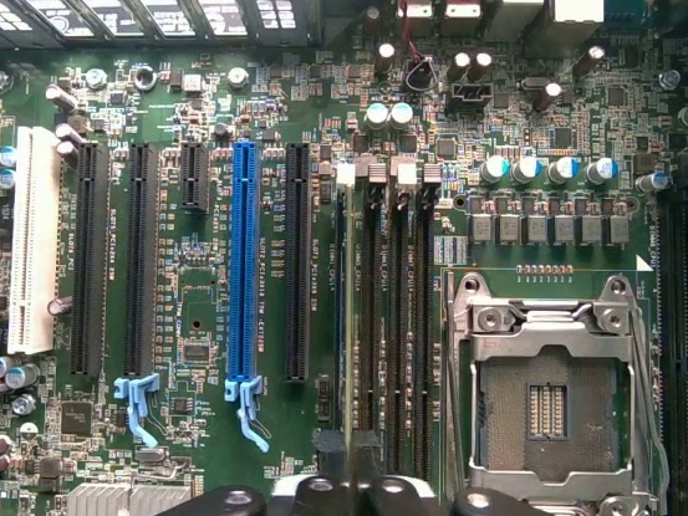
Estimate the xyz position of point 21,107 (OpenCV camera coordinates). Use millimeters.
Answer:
(-133, -62, 195)

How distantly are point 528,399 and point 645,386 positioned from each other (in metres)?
0.04

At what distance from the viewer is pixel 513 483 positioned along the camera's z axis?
0.18m

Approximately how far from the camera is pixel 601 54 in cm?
18.6

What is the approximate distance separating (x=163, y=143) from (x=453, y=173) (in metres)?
0.12

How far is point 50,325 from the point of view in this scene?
18.7cm

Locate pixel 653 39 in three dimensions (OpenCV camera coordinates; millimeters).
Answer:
(124, -88, 200)

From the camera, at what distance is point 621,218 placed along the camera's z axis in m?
0.19

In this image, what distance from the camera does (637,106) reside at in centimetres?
19.8

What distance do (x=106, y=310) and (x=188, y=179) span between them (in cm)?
6.2

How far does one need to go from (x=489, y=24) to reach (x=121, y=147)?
152 millimetres

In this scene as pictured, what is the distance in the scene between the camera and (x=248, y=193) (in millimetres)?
186

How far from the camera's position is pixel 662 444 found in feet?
0.61

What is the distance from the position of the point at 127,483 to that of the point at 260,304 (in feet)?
0.29

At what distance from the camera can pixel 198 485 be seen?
0.19 meters

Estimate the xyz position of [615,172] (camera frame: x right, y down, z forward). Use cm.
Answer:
(10.3, -3.3, 18.9)

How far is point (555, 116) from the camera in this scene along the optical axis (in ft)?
0.65

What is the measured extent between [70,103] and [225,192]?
2.86 inches
